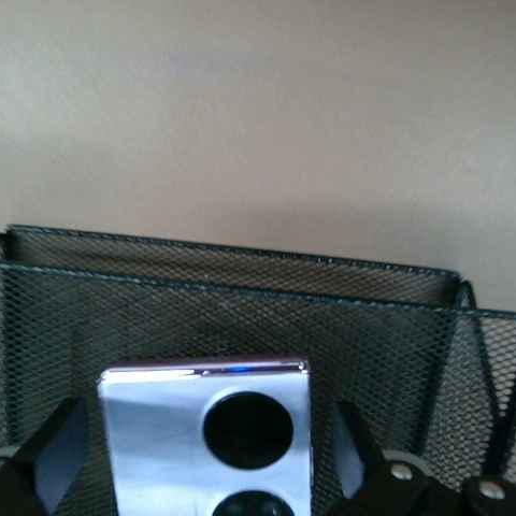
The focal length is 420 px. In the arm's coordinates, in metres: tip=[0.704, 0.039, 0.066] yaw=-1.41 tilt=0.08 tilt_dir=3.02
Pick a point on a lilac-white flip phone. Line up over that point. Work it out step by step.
Lilac-white flip phone: pixel (212, 435)
Spot straight below the gripper: (214, 411)
Offset right in the picture ≈ 0.000 m
Offset up in the picture ≈ 0.002 m
Picture right, in the arm's axes = (cos(yaw), sin(yaw)) = (cos(-1.41), sin(-1.41)) = (0.160, -0.987)
Picture up, in the arm's axes = (-sin(yaw), cos(yaw)) = (0.987, 0.160)
Move = offset right × picture right + offset up × picture up = 0.000 × (0.160, -0.987) + 0.002 × (0.987, 0.160) = (0.002, 0.000) m
Target = tip + move = (0.704, 0.039) + (0.002, 0.000) = (0.706, 0.039) m
Length of the move = √(0.002² + 0.000²) = 0.002 m
Lined up to begin with (within 0.02 m)? 0.002 < 0.02, so yes
